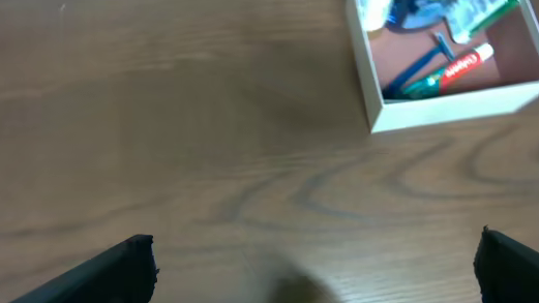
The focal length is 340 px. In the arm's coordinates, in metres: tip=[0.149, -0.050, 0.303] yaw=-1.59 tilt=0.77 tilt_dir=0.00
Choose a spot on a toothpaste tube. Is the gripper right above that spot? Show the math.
Toothpaste tube: pixel (431, 85)
Going straight down, the gripper lands at: (310, 243)
Gap right in the image ≈ 0.154 m
Gap up in the image ≈ 0.194 m
Image right, in the arm's axes = (cos(yaw), sin(yaw)) = (cos(-1.59), sin(-1.59)) = (-0.019, -1.000)
Image up, in the arm's axes = (-sin(yaw), cos(yaw)) = (1.000, -0.019)
Move = gap right × image right + gap up × image up = 0.154 × (-0.019, -1.000) + 0.194 × (1.000, -0.019) = (0.191, -0.158) m
Goal = tip + move = (0.149, -0.050) + (0.191, -0.158) = (0.340, -0.208) m
Distance to move = √(0.191² + (-0.158)²) = 0.248 m
Lined up (within 0.02 m)? 0.248 ≥ 0.02, so no
